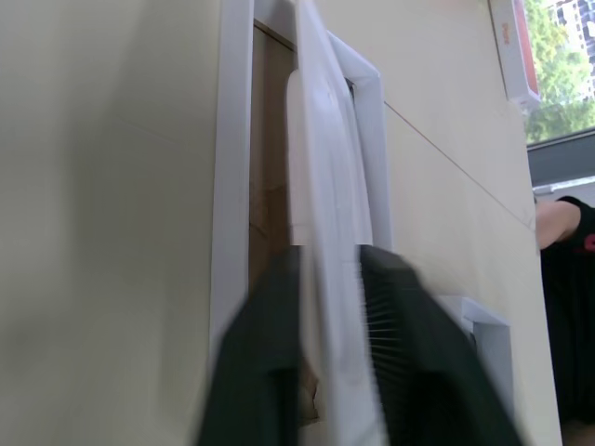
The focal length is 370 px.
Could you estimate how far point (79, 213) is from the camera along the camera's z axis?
0.102 m

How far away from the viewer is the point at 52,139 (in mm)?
100

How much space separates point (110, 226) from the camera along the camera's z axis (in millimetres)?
107

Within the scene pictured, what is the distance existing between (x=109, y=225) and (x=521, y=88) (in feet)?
1.836

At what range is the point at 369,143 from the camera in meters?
0.196

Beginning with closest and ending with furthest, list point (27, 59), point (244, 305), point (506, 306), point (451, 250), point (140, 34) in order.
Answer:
point (244, 305) < point (27, 59) < point (140, 34) < point (451, 250) < point (506, 306)

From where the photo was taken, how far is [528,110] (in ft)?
1.832

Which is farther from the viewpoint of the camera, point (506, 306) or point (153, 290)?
point (506, 306)

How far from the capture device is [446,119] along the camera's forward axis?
1.055 feet

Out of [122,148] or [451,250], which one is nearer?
[122,148]

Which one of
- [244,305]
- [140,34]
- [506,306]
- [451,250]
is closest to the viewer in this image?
[244,305]

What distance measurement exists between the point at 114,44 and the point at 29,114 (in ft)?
0.120

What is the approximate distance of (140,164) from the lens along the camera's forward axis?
11.6 centimetres

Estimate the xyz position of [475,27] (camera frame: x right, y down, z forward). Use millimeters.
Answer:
(212, -236, 431)

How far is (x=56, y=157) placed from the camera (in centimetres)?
10.0

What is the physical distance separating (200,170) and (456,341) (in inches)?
3.92

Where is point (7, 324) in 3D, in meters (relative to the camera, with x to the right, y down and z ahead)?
(-0.071, 0.024, 0.088)

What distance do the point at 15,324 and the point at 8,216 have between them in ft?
0.089

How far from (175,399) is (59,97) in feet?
0.317

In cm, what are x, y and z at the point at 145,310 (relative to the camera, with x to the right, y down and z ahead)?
(-4.6, 2.6, 11.1)

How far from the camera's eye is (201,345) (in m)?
0.123

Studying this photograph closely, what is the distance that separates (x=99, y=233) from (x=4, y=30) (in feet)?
0.191

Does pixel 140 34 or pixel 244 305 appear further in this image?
pixel 140 34
